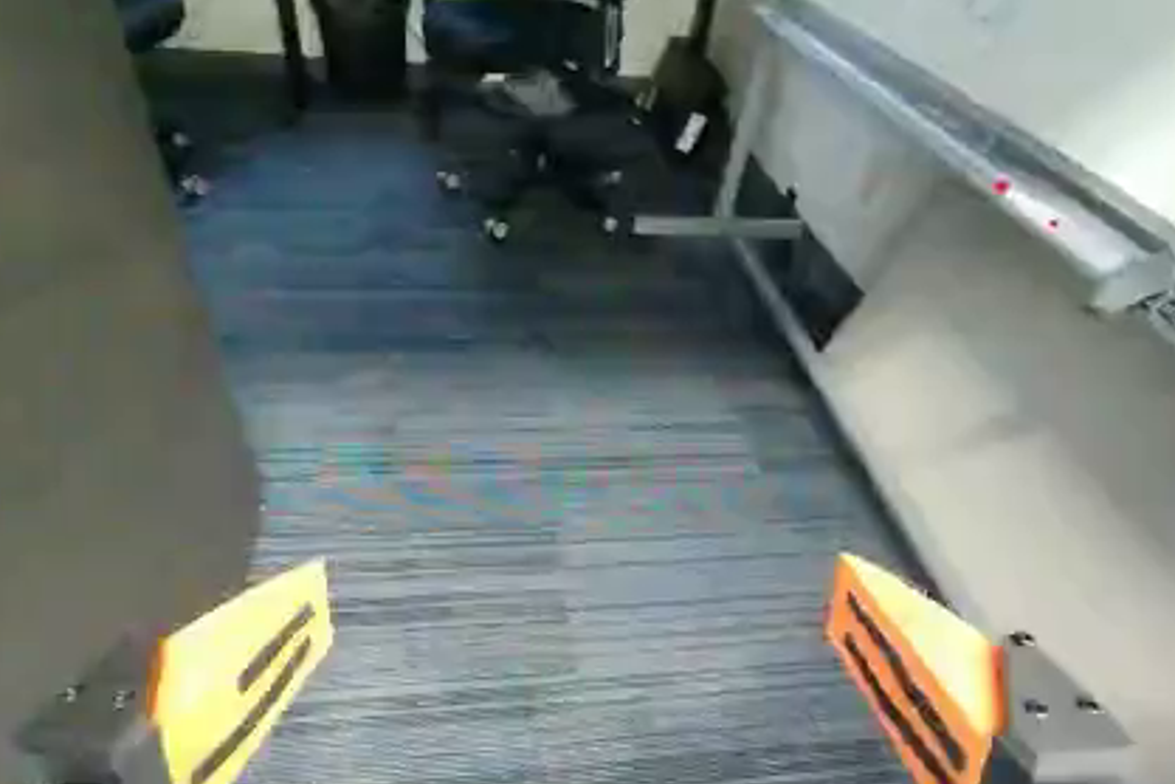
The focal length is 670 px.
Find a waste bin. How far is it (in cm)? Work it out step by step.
Location: (362, 15)
Opposite edges: (322, 36), (404, 36)
Apparent size = 404 − 322 = 82 px
Real size ≈ 30.9 cm
Distance = focal length × real size ÷ apparent size = 670 × 30.9 ÷ 82 = 252.5 cm
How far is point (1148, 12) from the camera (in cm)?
75.8
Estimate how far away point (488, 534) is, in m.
1.25
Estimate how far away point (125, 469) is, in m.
0.74
